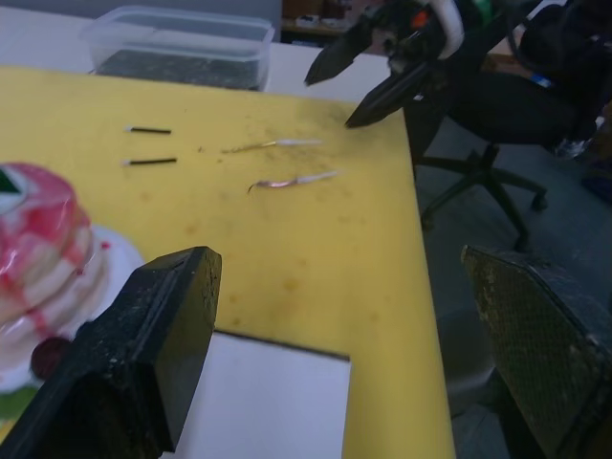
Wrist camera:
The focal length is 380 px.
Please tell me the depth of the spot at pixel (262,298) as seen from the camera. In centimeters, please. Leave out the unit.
20.6

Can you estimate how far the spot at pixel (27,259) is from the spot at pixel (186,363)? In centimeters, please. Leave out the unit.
11.6

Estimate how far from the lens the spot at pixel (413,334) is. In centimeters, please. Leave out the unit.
19.8

